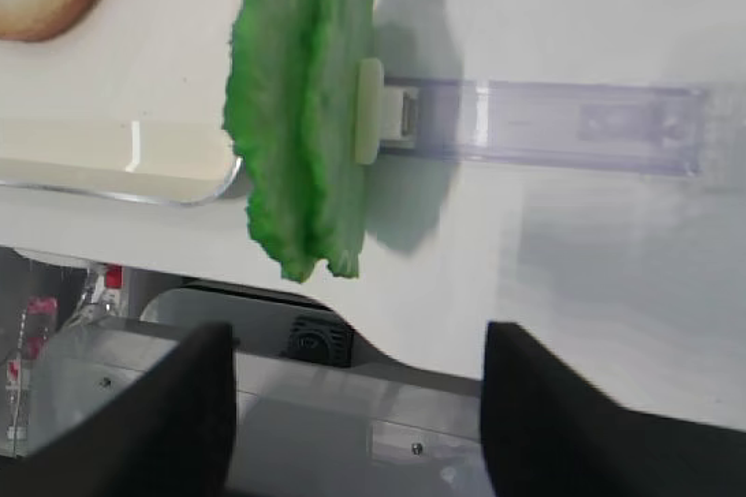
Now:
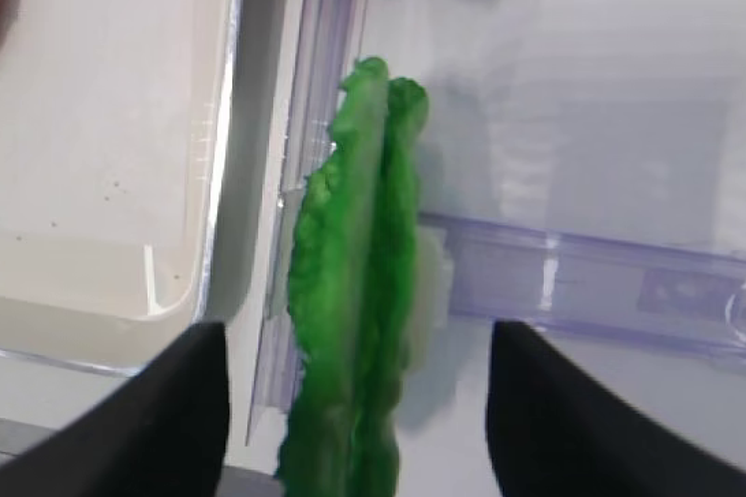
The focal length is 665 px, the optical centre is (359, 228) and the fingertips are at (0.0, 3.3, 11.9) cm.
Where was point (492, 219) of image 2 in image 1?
[454, 77]
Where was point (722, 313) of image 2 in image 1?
[648, 135]
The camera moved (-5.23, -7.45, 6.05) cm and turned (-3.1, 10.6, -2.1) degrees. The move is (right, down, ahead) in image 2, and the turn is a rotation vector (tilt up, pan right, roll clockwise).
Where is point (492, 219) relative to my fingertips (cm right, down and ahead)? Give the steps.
Match in image 1: (454, 77)
Lens distortion: small
Without the rotation = (454, 77) rotated by (3.1, -10.6, 2.1) degrees = (337, 42)
Disparity in y = 42 - 219 = -177 px
Pixels from centre = 42 - 228 = -186 px
Depth = (focal length * move down - pixels from centre * move ahead) / disparity = (665 * (-7.45) - (-186) * 6.05) / (-177) = (-4954.25 - (-1125.3)) / (-177) = -3828.95 / (-177) = 21.6 cm
Right of the camera = (x - centre x) * depth / focal length = (492 - 359) * 21.6 / 665 = 4.3 cm
Down from the camera = (y - centre y) * depth / focal length = (219 - 228) * 21.6 / 665 = -0.3 cm
Offset = (right, down, depth) - fingertips = (4.3, -0.3, 21.6) - (0.0, 3.3, 11.9) = (4.3, -3.6, 9.7) cm
Between the fingers? no
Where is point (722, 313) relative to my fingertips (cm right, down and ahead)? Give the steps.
Match in image 1: (648, 135)
Lens distortion: small
Without the rotation = (648, 135) rotated by (3.1, -10.6, 2.1) degrees = (517, 113)
Disparity in x = 517 - 722 = -205 px
Pixels from centre = 517 - 359 = 158 px
Depth = (focal length * move right - pixels from centre * move ahead) / disparity = (665 * (-5.23) - 158 * 6.05) / (-205) = (-3477.95 - 955.9) / (-205) = -4433.85 / (-205) = 21.6 cm
Right of the camera ~ 11.6 cm
Down from the camera ~ 2.7 cm
Offset = (right, down, depth) - fingertips = (11.6, 2.7, 21.6) - (0.0, 3.3, 11.9) = (11.6, -0.6, 9.7) cm
Between the fingers? no
